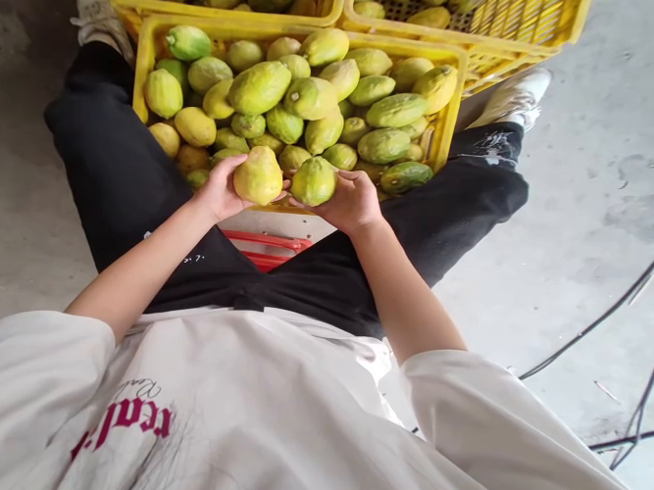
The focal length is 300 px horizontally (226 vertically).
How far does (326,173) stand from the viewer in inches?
15.82

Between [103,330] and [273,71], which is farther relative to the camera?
[273,71]

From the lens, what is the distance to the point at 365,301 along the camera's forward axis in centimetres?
37.5

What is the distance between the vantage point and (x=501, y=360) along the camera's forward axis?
0.984 meters

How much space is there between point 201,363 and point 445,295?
0.774 metres

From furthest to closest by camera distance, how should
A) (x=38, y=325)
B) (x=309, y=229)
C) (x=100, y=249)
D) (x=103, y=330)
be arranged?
1. (x=309, y=229)
2. (x=100, y=249)
3. (x=103, y=330)
4. (x=38, y=325)

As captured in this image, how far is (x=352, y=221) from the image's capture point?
41.5cm

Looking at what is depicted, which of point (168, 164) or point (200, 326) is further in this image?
point (168, 164)

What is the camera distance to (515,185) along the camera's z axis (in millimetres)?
456

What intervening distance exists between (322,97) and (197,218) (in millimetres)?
264

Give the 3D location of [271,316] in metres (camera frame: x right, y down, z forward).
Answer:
(-0.051, 0.086, 0.274)

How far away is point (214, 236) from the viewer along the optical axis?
391mm

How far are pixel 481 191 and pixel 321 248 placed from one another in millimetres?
226

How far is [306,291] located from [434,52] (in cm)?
50.1

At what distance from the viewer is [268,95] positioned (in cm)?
37.9

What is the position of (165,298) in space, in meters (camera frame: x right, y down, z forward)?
(-0.174, 0.079, 0.304)

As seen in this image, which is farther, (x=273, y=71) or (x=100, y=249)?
(x=273, y=71)

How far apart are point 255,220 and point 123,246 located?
1.296 feet

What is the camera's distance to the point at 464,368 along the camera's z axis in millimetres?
295

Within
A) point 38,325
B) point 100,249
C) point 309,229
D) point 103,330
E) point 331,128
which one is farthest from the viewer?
point 309,229

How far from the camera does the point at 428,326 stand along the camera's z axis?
334 mm

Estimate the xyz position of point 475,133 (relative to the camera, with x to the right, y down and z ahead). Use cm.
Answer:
(27.8, -28.9, 67.9)

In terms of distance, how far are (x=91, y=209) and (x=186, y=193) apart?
0.128 m
